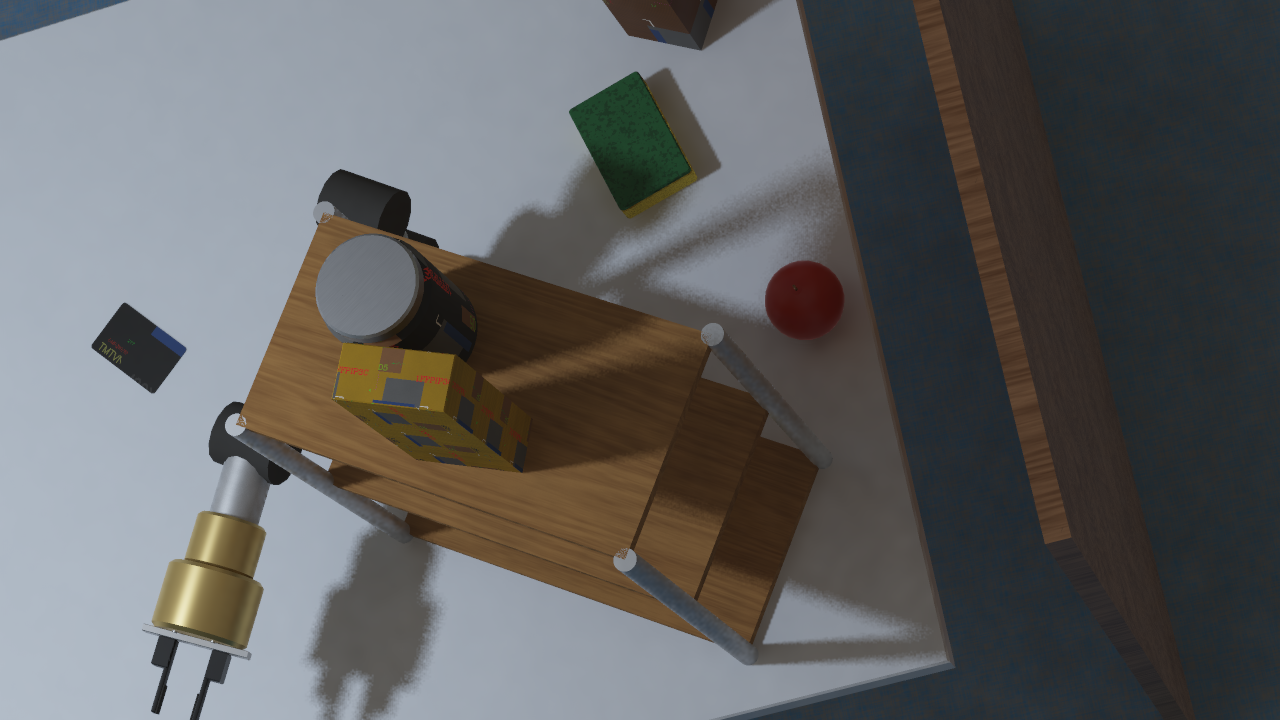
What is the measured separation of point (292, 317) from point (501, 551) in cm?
39.8

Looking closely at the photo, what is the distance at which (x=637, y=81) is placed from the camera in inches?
109.66

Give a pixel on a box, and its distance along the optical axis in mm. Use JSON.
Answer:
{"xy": [432, 406], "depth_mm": 2155}

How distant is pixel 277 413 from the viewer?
94.09 inches

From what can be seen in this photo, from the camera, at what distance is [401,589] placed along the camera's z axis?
274.3 cm

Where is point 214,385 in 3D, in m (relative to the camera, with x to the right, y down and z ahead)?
(-0.399, 0.024, 2.851)

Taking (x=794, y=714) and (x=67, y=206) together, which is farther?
(x=794, y=714)

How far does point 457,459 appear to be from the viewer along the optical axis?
2.313 meters

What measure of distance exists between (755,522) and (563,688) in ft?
0.736

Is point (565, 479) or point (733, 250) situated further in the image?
point (733, 250)

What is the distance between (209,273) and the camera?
2885 millimetres

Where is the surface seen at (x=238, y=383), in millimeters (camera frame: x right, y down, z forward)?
(-376, 22, 2845)

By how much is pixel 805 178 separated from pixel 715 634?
0.464m

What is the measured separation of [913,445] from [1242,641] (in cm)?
41.0

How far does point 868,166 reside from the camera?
338.3cm

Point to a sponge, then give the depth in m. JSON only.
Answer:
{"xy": [632, 145], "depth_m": 2.769}

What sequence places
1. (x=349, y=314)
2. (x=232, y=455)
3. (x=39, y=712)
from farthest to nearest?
(x=39, y=712)
(x=232, y=455)
(x=349, y=314)

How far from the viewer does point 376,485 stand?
2558mm

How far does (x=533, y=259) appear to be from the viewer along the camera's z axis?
279.7cm
